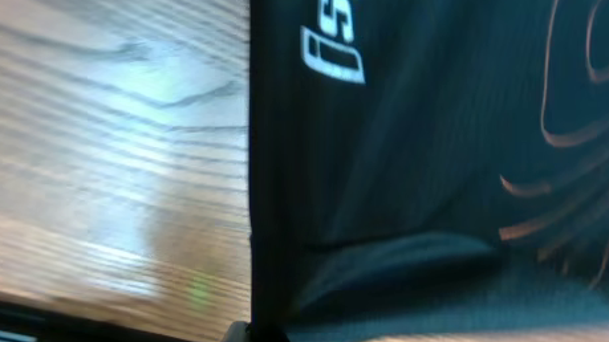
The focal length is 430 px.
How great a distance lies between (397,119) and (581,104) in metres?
0.074

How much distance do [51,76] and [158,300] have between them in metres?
0.155

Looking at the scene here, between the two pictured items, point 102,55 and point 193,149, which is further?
point 193,149

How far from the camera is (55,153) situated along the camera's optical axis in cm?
17.6

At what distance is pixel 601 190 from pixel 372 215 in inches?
4.35

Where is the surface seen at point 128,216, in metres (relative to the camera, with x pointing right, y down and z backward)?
(-0.087, 0.023, -0.205)

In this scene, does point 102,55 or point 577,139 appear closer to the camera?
point 102,55

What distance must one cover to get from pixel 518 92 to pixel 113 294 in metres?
0.237

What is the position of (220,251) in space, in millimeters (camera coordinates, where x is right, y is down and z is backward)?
(-45, 43, -228)

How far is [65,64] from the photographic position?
15.0 centimetres

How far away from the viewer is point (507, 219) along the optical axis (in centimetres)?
22.8

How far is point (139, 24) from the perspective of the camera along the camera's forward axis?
14.4 cm

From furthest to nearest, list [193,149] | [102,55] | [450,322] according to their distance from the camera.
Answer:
[450,322] > [193,149] > [102,55]

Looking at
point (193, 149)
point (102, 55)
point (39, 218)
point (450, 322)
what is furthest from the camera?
point (450, 322)

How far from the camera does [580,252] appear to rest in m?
0.251

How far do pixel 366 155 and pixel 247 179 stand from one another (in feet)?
0.176

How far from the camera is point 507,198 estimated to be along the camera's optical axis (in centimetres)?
21.8

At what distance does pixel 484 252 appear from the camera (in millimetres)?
243

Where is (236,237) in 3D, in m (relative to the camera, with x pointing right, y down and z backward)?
(-0.035, 0.035, -0.221)

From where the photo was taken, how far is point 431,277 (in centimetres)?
25.3

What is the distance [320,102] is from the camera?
0.171 meters

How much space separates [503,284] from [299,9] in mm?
207

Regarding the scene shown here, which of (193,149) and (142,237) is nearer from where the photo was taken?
(193,149)
